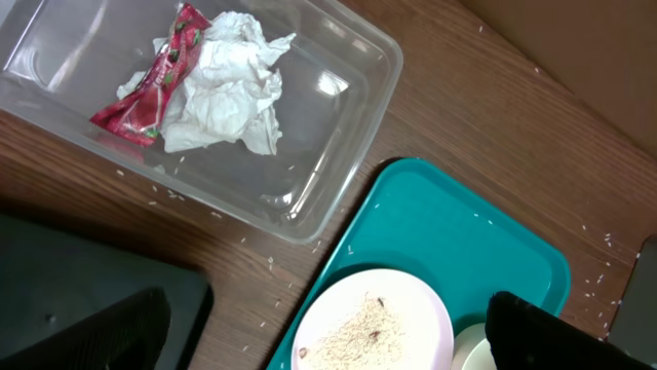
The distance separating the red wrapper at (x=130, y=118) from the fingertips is 280 mm.
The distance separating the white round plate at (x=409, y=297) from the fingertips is 316 mm.
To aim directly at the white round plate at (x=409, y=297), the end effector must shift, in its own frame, down.
